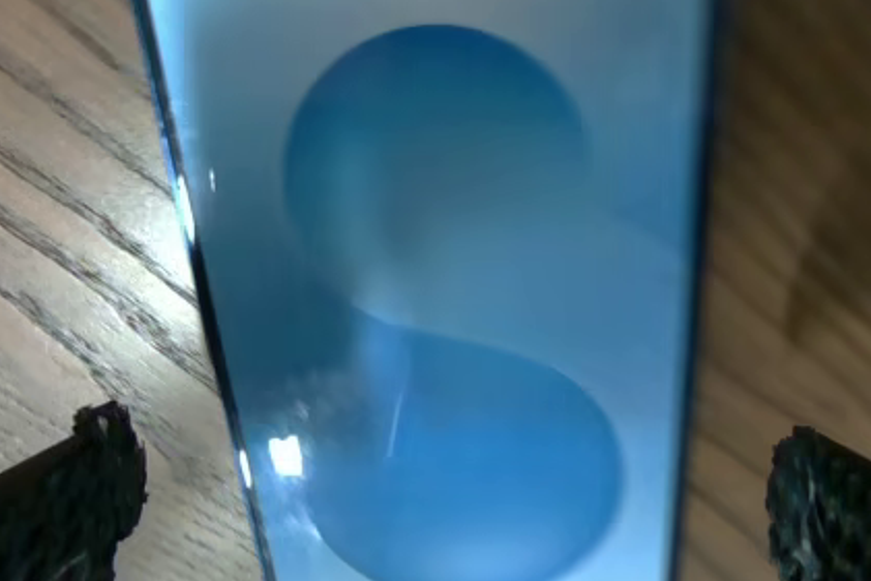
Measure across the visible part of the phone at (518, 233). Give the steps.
Real span ≈ 7.8 cm
Endpoints: (187, 233), (698, 233)
Apparent span = 698 - 187 = 511 px
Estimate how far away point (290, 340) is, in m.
0.106
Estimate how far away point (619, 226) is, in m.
0.100
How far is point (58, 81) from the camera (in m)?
0.099
